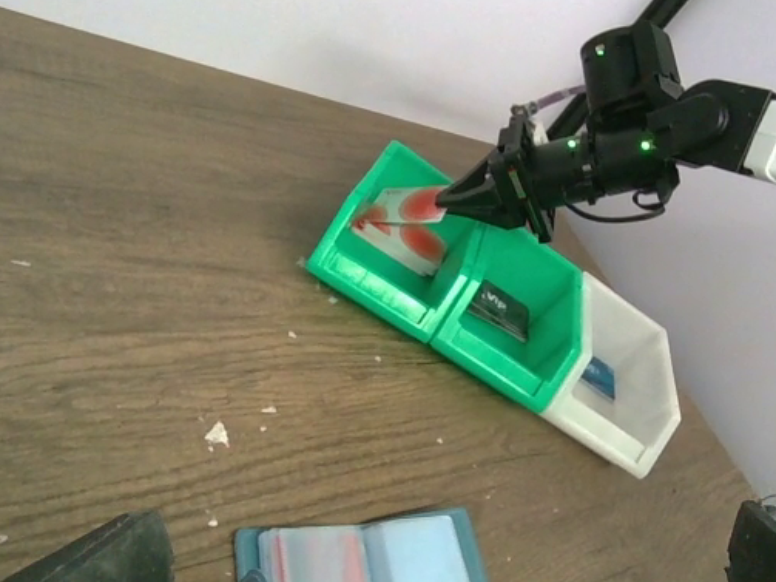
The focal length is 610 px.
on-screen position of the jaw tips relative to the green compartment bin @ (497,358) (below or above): Below
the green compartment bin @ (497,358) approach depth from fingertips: 39.2 centimetres
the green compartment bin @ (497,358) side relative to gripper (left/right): Right
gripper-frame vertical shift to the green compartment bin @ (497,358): Down 17.6 centimetres
